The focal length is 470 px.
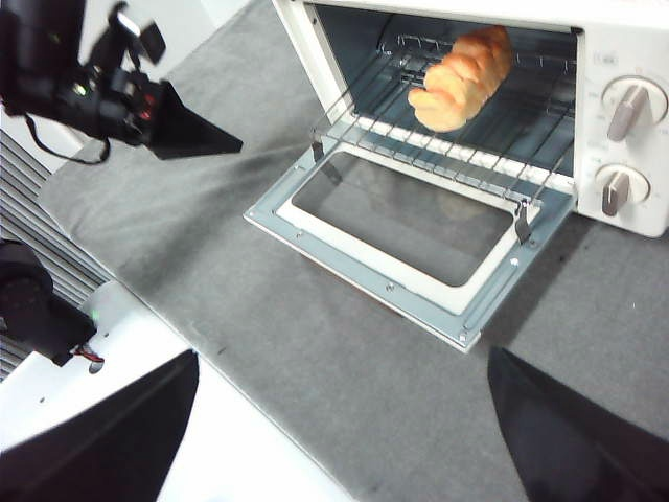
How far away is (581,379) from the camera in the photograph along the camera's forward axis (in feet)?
1.135

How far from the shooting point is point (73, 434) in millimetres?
81

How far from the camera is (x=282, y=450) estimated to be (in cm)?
39.4

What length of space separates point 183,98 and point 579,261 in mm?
665

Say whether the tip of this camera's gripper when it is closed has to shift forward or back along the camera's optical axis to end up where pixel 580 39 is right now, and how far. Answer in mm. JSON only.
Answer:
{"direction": "forward", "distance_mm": 153}

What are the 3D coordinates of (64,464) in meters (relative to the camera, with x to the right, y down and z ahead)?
(-0.043, 0.033, 0.072)

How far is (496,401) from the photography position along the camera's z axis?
0.376ft

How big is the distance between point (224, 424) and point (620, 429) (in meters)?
0.400

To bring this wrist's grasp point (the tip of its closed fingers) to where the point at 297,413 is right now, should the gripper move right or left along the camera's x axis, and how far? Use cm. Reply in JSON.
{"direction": "left", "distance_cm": 4.0}

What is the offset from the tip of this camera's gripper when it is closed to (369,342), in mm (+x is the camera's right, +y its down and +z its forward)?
(23, 54, 298)

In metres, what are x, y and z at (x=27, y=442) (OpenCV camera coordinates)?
(-0.053, 0.032, 0.079)

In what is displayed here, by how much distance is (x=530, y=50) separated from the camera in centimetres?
44.8

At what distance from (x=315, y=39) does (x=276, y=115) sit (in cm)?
21.3

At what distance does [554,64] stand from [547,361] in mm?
275

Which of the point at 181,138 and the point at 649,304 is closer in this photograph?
the point at 649,304

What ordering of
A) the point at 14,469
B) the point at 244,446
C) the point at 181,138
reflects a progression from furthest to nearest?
the point at 181,138, the point at 244,446, the point at 14,469

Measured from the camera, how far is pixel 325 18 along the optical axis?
1.522 feet

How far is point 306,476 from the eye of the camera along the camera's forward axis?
375mm

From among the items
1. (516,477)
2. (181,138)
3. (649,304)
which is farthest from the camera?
(181,138)

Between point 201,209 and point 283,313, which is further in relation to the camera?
point 201,209

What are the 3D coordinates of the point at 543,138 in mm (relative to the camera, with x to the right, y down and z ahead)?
(194, -108, 460)

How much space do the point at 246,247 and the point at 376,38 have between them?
27.8 cm

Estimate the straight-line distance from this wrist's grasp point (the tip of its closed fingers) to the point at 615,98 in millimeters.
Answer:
263

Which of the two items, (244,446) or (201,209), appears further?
(201,209)

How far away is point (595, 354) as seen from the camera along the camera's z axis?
352mm

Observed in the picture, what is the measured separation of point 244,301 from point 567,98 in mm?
380

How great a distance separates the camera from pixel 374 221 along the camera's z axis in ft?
1.643
